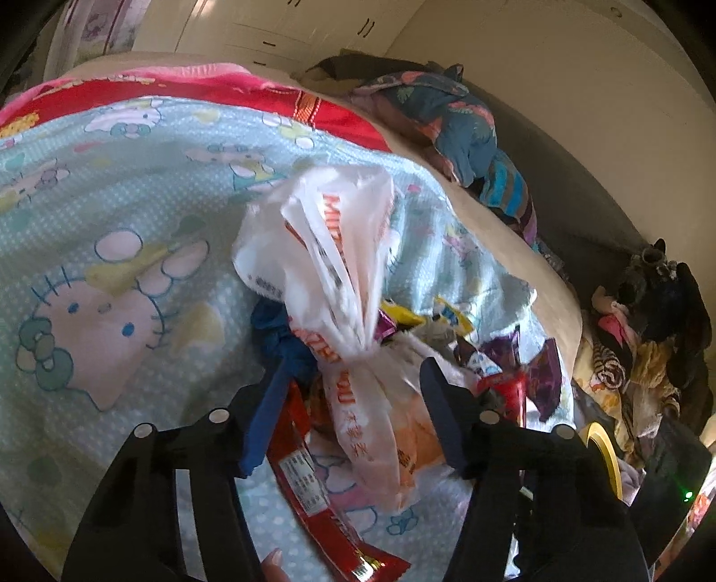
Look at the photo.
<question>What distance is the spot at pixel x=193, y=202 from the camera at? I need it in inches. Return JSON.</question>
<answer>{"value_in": 7.1}</answer>
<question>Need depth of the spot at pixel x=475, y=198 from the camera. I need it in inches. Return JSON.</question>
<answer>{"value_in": 38.3}</answer>
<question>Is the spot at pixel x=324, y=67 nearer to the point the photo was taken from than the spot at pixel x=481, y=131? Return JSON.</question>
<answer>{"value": false}</answer>
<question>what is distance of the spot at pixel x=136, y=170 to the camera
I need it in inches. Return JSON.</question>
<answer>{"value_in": 6.3}</answer>
